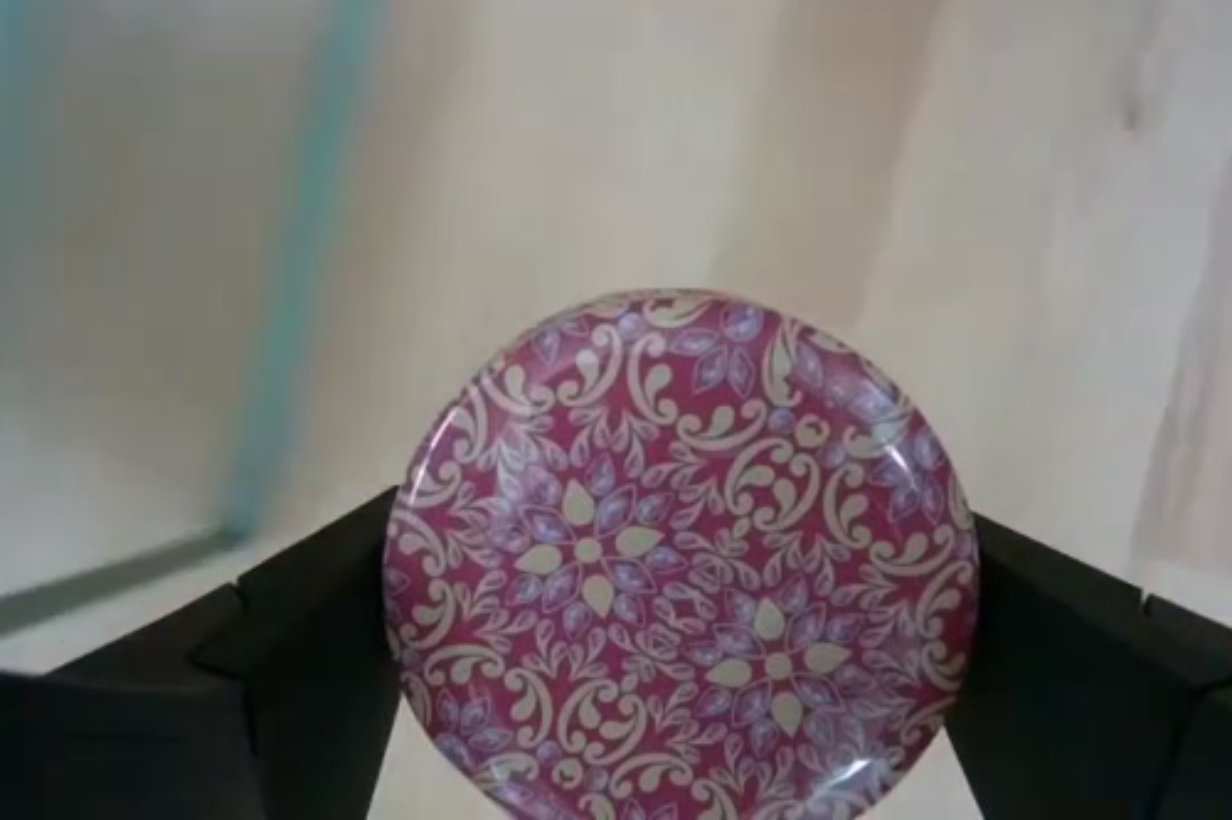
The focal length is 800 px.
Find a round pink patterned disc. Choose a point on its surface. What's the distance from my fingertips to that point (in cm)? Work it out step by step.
Where the fingertips would meet: at (658, 523), depth ≈ 11.0 cm
Round pink patterned disc: at (683, 535), depth ≈ 7.8 cm
Forward = object depth - fingertip depth = 7.8 - 11.0 = -3.2 cm
Right of the fingertips ≈ 0.0 cm
Down from the fingertips ≈ -0.4 cm
Distance = √(forward² + right² + down²) = √((-3.2)² + 0.0² + (-0.4)²) = 3.2 cm
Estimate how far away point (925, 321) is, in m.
0.237
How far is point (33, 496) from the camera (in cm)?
24.7
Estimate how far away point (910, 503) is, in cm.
7.8
